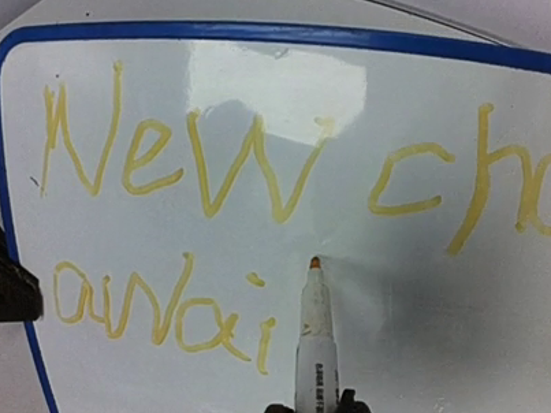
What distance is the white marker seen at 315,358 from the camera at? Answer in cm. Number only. 10.6
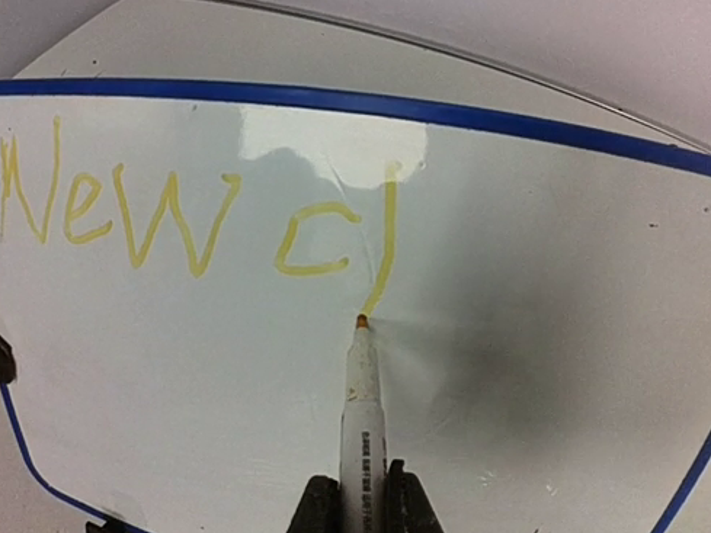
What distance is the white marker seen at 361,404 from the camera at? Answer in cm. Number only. 10.2
